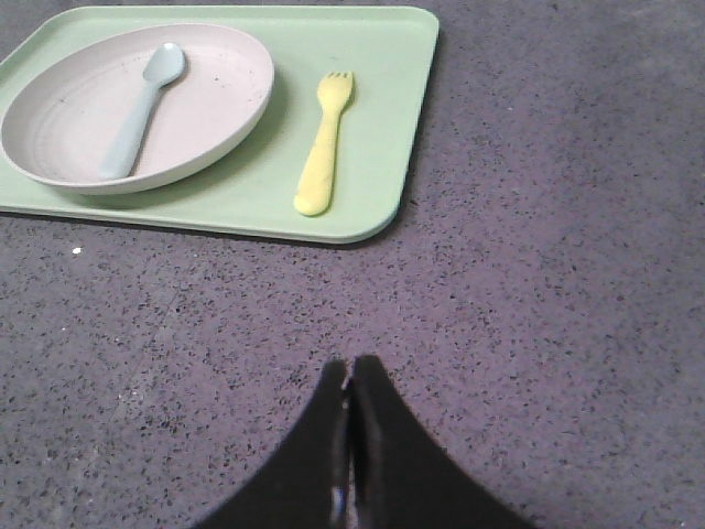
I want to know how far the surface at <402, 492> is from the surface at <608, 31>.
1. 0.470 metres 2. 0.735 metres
1
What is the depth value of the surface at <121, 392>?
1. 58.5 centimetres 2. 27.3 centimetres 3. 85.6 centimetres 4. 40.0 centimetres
2
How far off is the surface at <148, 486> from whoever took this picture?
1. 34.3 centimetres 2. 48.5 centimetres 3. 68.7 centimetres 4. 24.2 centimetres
4
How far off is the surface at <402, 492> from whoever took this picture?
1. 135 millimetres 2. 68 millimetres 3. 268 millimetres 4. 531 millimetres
2
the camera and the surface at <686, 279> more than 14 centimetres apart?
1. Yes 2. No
1
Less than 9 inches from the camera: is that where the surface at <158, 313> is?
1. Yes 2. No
2
